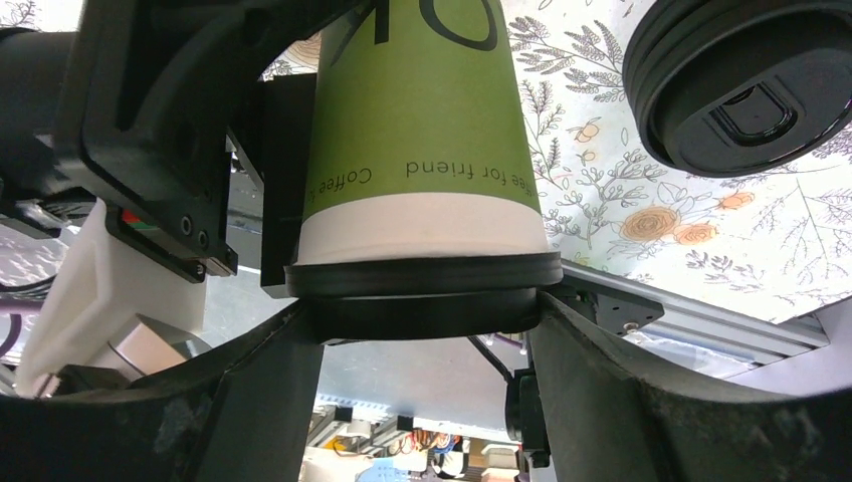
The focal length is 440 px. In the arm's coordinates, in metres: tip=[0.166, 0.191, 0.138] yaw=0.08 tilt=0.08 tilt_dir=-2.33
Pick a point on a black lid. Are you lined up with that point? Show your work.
Black lid: at (737, 69)
Going straight down, the gripper lands at: (443, 76)
Error right in the image ≈ 0.112 m
Error up in the image ≈ 0.039 m
Image right, in the arm's axes = (cos(yaw), sin(yaw)) = (cos(0.08), sin(0.08)) = (0.997, 0.080)
Image up, in the arm's axes = (-sin(yaw), cos(yaw)) = (-0.080, 0.997)
Move = error right × image right + error up × image up = 0.112 × (0.997, 0.080) + 0.039 × (-0.080, 0.997) = (0.109, 0.048) m
Target = tip + move = (0.166, 0.191) + (0.109, 0.048) = (0.275, 0.239) m
Distance to move = √(0.109² + 0.048²) = 0.119 m
Lined up (within 0.02 m)? 0.119 ≥ 0.02, so no
